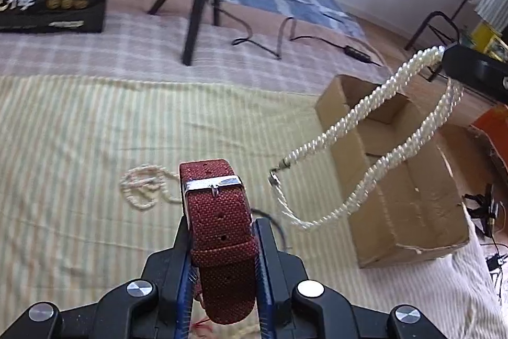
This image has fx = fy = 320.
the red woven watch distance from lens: 9.5 cm.
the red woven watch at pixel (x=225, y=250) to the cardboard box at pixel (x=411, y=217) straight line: 38.7 cm.
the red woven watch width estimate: 1.9 cm.
